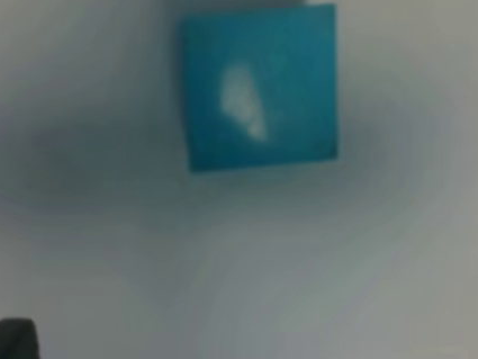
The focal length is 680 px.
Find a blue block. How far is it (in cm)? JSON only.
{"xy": [259, 68], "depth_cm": 19.0}
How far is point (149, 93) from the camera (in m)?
0.230
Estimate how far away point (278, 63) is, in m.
0.190
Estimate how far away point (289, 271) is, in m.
0.244
